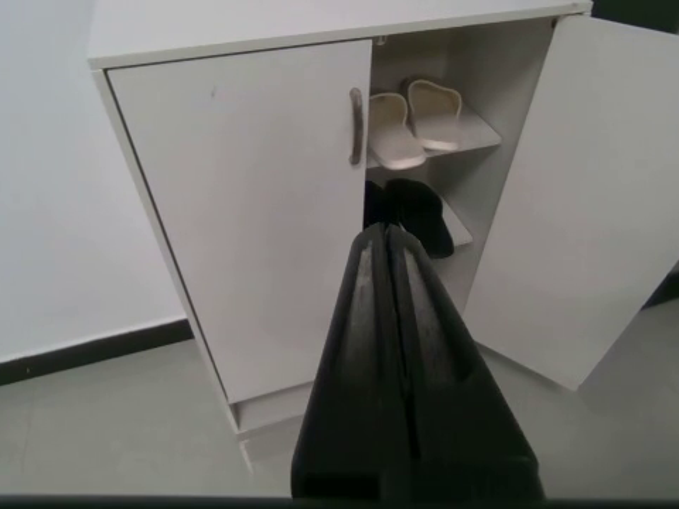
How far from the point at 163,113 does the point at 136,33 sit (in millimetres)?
73

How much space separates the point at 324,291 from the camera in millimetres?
756

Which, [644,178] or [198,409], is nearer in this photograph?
[644,178]

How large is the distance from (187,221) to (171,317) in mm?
640

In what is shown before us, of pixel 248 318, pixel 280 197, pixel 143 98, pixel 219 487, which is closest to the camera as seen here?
pixel 143 98

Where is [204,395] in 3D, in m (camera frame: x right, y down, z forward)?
(-0.318, 0.331, 1.092)

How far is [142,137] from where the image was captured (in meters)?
0.467

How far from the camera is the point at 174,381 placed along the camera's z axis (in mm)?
1113

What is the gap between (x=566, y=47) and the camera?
0.571 metres

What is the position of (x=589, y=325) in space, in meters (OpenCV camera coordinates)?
(0.450, 0.129, 0.825)

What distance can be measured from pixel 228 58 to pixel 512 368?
1.037 meters

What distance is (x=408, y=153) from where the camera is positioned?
2.251 feet

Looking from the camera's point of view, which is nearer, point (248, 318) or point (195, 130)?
point (195, 130)

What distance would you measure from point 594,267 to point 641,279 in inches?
2.71

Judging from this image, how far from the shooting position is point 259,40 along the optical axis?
1.448ft

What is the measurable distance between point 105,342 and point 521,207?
3.158 ft

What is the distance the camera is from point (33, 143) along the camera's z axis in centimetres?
74.7

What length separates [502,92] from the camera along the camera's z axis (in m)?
0.725

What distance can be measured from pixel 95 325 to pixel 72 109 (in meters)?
0.536

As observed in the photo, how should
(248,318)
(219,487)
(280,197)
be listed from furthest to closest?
(219,487), (248,318), (280,197)

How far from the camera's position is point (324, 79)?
0.497 m

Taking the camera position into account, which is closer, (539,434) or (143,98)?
(143,98)

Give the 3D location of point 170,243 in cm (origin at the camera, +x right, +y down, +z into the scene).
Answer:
(-20.7, -1.3, 57.2)
